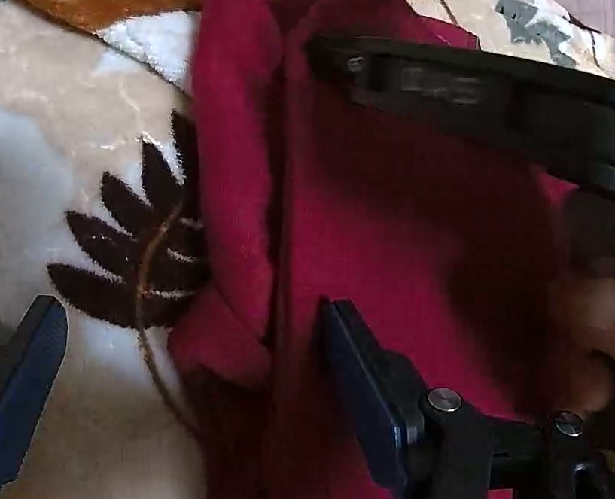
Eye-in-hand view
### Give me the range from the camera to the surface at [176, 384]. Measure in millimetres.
122

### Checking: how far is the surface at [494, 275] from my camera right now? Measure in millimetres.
153

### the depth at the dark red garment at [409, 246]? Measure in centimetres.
14.7

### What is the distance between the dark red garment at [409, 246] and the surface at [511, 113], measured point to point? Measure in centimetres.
6.4

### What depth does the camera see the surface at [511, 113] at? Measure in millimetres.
90

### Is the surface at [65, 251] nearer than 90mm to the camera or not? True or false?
false

